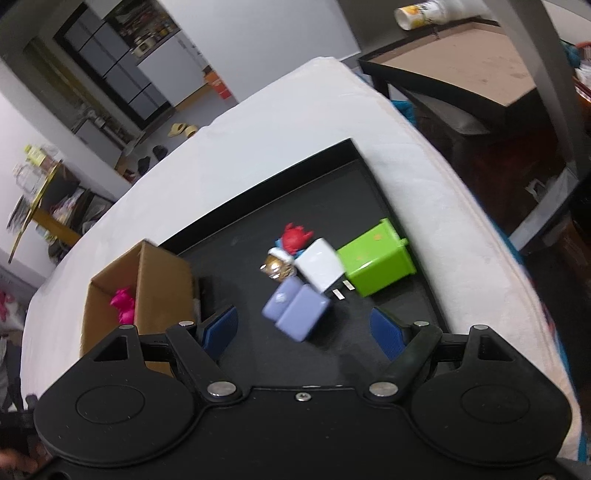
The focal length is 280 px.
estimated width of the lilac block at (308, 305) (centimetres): 2.6
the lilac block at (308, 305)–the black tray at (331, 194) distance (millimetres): 137
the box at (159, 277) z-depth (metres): 0.254
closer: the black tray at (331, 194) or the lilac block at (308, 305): lilac block
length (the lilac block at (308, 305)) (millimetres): 41
